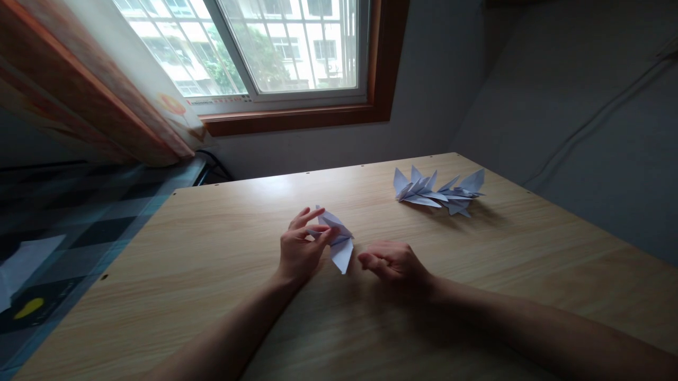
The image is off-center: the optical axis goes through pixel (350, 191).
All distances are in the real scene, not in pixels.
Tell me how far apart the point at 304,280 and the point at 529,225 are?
1.481ft

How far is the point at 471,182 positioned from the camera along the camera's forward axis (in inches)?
14.94

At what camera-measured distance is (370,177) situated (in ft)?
1.65

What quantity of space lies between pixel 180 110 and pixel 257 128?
0.28m

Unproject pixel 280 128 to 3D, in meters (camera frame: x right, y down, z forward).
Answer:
(-0.364, -0.430, 0.877)

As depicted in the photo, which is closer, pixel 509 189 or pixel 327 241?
pixel 327 241

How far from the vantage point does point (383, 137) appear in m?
1.04

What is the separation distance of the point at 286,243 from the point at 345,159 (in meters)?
0.93

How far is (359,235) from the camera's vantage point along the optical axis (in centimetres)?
34.0

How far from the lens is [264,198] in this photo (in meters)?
0.43

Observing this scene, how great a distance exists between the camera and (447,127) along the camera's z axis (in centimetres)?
107.5

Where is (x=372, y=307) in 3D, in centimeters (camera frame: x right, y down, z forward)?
(2.9, 21.5, 23.6)

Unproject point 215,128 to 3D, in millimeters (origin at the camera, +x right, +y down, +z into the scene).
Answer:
(-625, -382, 778)

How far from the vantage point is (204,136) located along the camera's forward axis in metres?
0.78

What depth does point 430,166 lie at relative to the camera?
0.57 m

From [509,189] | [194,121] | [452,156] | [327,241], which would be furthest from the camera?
[194,121]

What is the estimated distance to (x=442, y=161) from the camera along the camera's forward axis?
57.3 cm

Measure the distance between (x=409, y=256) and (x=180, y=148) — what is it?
92.6cm

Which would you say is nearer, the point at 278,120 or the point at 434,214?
the point at 434,214

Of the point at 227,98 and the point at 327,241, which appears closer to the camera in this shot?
the point at 327,241

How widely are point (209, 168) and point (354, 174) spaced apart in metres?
0.77

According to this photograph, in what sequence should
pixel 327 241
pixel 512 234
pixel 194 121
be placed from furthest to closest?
pixel 194 121 → pixel 512 234 → pixel 327 241

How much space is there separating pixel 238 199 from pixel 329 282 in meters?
0.34
